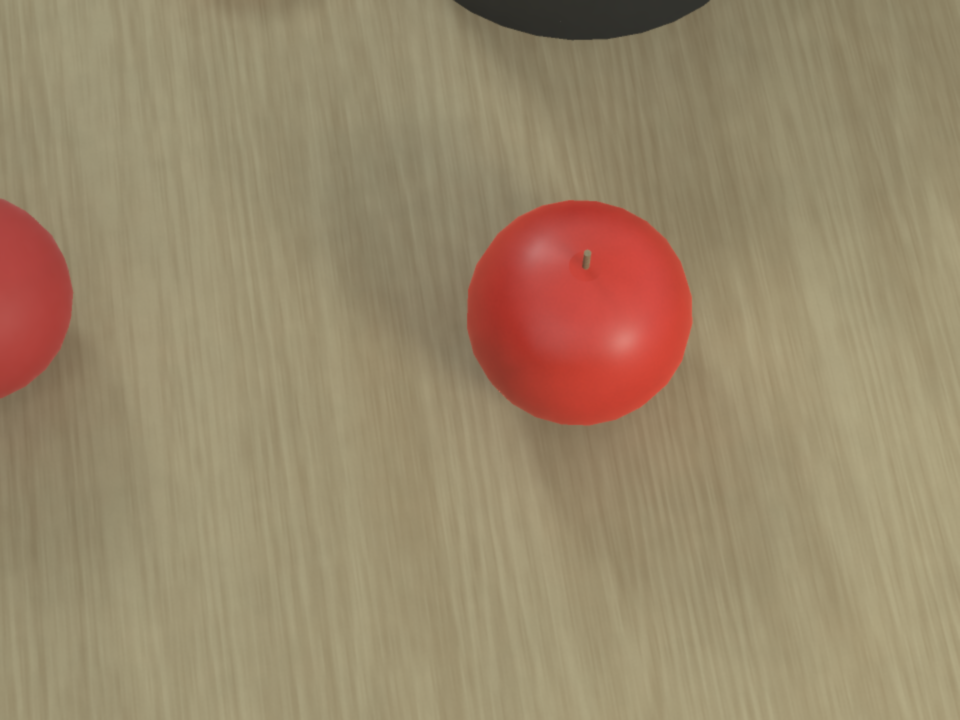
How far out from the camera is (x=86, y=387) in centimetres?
77.7

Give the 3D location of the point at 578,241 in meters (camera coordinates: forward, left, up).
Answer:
(0.723, -0.034, 0.041)

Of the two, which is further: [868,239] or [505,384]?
[868,239]

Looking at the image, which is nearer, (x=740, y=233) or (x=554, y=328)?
(x=554, y=328)

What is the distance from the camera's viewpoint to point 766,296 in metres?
0.80

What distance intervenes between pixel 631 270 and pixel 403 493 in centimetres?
12.1

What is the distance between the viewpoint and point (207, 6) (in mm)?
845

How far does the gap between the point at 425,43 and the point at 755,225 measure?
0.15 m

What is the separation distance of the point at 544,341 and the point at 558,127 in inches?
5.48

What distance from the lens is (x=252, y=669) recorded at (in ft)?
2.41

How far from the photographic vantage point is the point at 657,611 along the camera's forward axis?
746mm

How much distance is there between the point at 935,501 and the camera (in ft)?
2.51

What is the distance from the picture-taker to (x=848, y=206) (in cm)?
81.4

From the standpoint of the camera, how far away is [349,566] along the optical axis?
75.1cm

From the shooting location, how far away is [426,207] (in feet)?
2.66

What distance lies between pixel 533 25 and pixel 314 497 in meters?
0.21

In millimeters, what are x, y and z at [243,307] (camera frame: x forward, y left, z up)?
(792, 90, 20)

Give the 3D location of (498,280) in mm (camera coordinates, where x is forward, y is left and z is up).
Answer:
(727, -6, 28)

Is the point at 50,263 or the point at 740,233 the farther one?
the point at 740,233

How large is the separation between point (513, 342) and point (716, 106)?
0.546 feet
